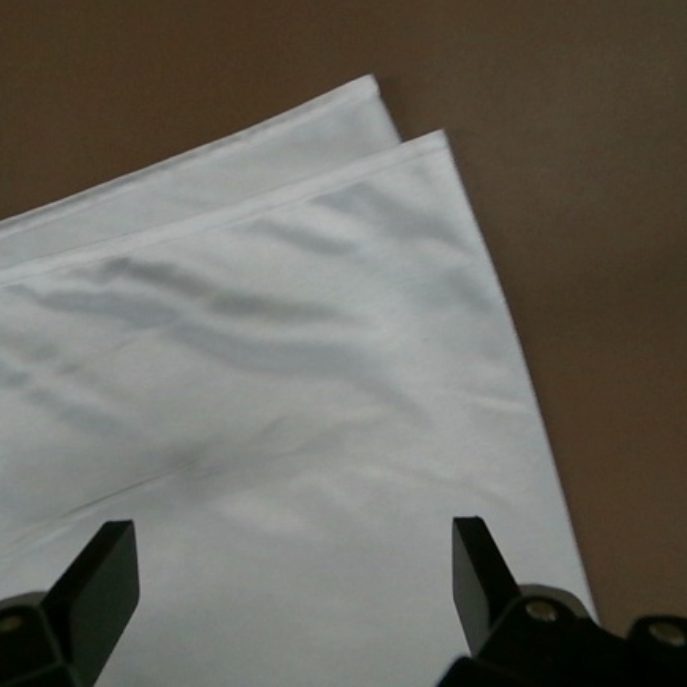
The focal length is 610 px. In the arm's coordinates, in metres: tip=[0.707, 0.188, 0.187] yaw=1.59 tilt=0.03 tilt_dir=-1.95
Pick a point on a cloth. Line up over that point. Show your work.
Cloth: at (275, 378)
Going straight down, the gripper lands at: (323, 381)
Offset right in the picture ≈ -0.027 m
Offset up in the picture ≈ 0.002 m
Picture right, in the arm's axes = (cos(yaw), sin(yaw)) = (cos(1.59), sin(1.59)) = (-0.019, 1.000)
Picture up, in the arm's axes = (-sin(yaw), cos(yaw)) = (-1.000, -0.019)
Move = offset right × picture right + offset up × picture up = -0.027 × (-0.019, 1.000) + 0.002 × (-1.000, -0.019) = (-0.001, -0.027) m
Target = tip + move = (0.707, 0.188) + (-0.001, -0.027) = (0.706, 0.161) m
Distance to move = √((-0.001)² + (-0.027)²) = 0.027 m
Lined up before moving (within 0.02 m)? 0.027 ≥ 0.02, so no
